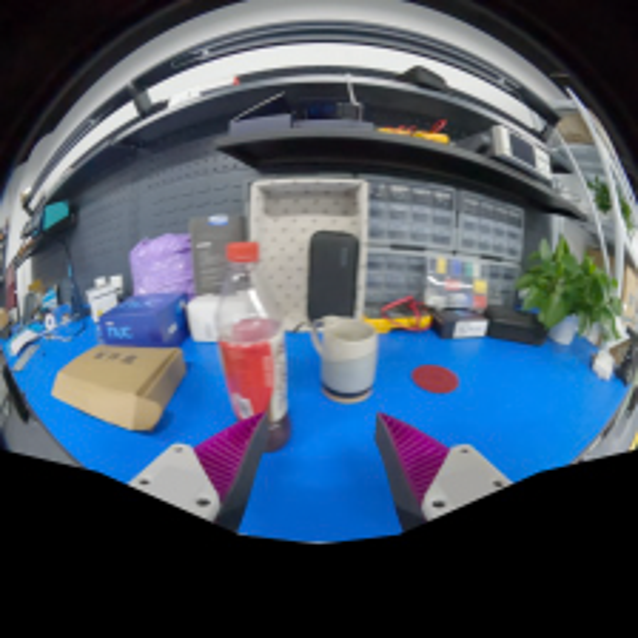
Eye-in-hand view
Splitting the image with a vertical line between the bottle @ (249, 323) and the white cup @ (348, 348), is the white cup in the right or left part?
right

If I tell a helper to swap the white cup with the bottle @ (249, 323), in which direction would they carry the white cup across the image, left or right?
left

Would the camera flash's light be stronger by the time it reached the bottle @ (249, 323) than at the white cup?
yes

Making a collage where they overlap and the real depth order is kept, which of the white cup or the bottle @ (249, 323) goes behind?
the white cup

